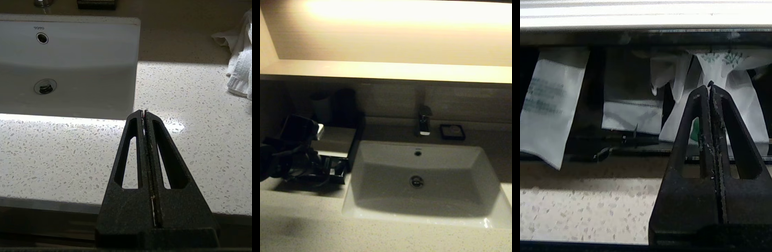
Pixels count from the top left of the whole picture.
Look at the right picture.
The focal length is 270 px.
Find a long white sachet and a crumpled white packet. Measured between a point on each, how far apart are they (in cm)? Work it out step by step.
Long white sachet: pixel (545, 109), depth: about 13.6 cm
Crumpled white packet: pixel (739, 80), depth: about 15.8 cm
Gap across the image: about 10.4 cm
Depth gap = 15.8 - 13.6 = 2.2 cm
Straight-line distance = sqrt(gap across the image^2 + depth gap^2) = sqrt(10.4^2 + 2.2^2) = 10.6 cm
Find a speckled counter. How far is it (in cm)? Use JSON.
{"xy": [545, 200], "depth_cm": 20.1}
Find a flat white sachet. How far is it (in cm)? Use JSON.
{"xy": [630, 92], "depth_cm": 17.4}
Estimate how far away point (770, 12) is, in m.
0.124
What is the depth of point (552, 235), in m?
0.202
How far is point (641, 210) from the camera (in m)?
0.199
